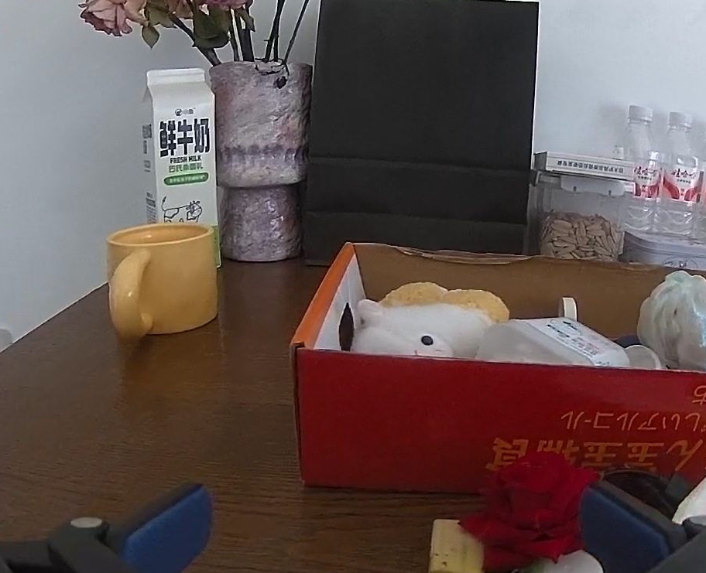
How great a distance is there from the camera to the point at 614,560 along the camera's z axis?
10.4 centimetres

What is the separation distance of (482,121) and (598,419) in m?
0.46

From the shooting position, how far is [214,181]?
0.64 m

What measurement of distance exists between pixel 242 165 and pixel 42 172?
1.302 ft

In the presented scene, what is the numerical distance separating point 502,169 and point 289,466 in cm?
46.3

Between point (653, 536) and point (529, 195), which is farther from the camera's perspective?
point (529, 195)

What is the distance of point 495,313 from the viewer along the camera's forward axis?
353 mm

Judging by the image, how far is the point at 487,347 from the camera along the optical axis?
0.30 metres

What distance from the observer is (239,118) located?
63.8 centimetres

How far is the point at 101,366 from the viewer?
1.296 feet

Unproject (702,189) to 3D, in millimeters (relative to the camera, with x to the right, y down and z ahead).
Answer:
(465, -142, 670)

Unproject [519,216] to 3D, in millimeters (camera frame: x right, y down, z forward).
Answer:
(189, -82, 644)

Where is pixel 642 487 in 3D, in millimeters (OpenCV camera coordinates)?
(126, 86, 219)

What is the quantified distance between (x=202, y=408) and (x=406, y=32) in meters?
0.48

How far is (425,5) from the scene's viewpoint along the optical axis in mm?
606

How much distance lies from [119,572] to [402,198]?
60.7 cm

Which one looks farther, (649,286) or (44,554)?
(649,286)

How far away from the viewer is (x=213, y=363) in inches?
15.93

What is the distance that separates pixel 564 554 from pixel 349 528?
3.63 inches

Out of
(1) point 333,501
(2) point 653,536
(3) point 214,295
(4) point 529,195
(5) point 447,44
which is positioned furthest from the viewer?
(4) point 529,195

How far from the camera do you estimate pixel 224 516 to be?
0.24m

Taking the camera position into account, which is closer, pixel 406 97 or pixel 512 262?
pixel 512 262

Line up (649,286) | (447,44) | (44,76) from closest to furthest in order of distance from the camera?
(649,286), (447,44), (44,76)
